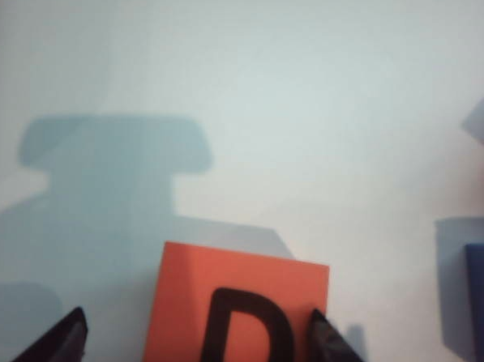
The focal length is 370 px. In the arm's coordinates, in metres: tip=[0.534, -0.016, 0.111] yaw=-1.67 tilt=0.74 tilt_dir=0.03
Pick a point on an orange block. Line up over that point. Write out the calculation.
Orange block: pixel (268, 295)
Where the gripper would land: (202, 317)
Error right in the picture ≈ 0.019 m
Error up in the picture ≈ 0.006 m
Picture right, in the arm's axes = (cos(yaw), sin(yaw)) = (cos(-1.67), sin(-1.67)) = (-0.099, -0.995)
Picture up, in the arm's axes = (-sin(yaw), cos(yaw)) = (0.995, -0.099)
Move = error right × picture right + error up × picture up = 0.019 × (-0.099, -0.995) + 0.006 × (0.995, -0.099) = (0.004, -0.019) m
New position = tip + move = (0.534, -0.016) + (0.004, -0.019) = (0.538, -0.035) m
Length of the move = √(0.004² + (-0.019)²) = 0.019 m
Lined up before moving (within 0.02 m)? 0.019 < 0.02, so yes
